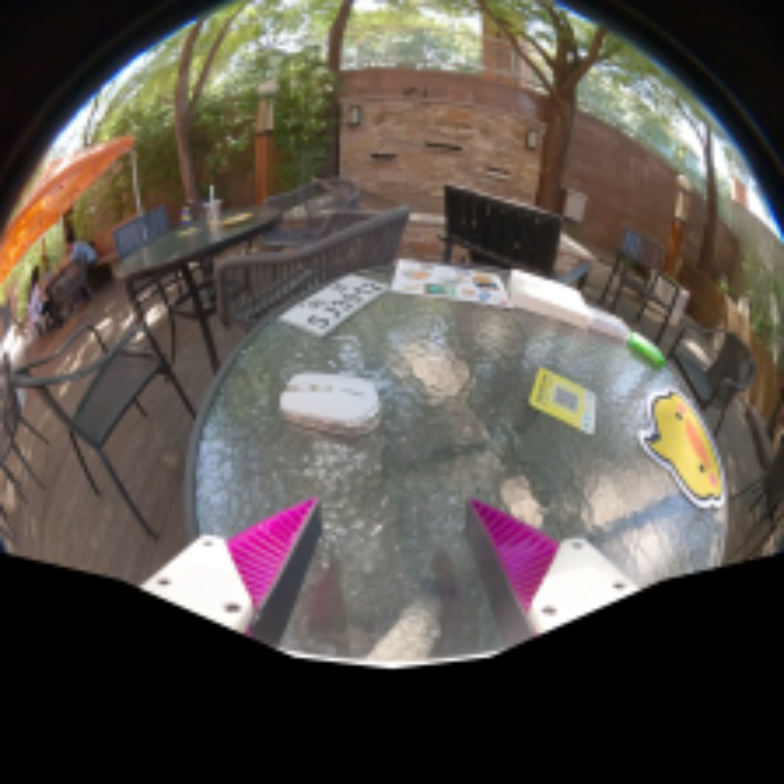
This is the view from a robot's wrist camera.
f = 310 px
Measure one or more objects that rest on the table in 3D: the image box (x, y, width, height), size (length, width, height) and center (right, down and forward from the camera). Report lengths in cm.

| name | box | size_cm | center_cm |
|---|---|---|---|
| white computer mouse | [280, 374, 102, 56] | [9.3, 5.2, 2.4] | [-5.9, 1.2, 28.7] |

